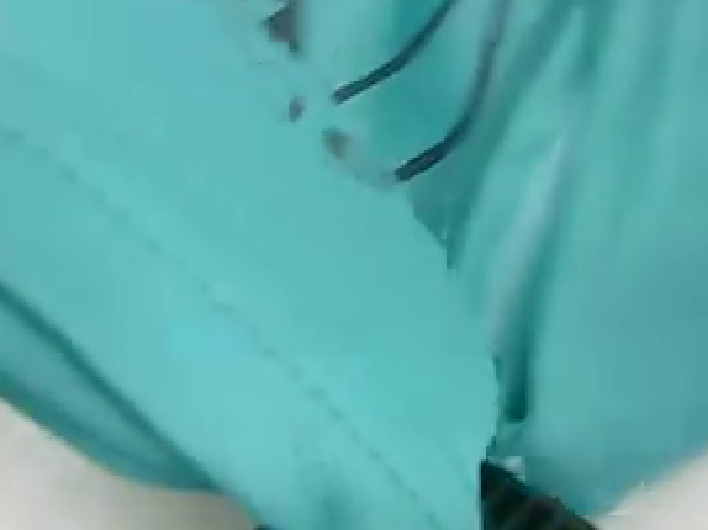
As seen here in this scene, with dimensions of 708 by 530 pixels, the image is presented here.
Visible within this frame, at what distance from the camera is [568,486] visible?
19.1cm

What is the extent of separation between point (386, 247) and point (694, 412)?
8.2cm

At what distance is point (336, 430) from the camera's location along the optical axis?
11.1 cm

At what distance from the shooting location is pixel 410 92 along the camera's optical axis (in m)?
0.20

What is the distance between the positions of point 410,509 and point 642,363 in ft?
0.28

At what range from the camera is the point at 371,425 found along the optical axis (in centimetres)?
11.5

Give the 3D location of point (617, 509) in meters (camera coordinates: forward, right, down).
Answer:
(0.239, 0.058, 0.054)

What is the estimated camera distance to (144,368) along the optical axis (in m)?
0.11

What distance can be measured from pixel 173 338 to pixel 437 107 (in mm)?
100

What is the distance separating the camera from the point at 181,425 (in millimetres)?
105

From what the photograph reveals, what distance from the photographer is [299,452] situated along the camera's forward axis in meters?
0.11

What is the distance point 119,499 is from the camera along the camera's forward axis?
0.846 feet

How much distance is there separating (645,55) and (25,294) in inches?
4.70

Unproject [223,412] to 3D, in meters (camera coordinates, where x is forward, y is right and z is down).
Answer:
(0.107, -0.012, 0.014)

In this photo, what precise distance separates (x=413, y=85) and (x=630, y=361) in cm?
6.1

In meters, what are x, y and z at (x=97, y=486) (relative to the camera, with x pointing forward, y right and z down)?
(0.258, -0.057, 0.050)

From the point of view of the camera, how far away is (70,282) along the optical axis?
10.6cm
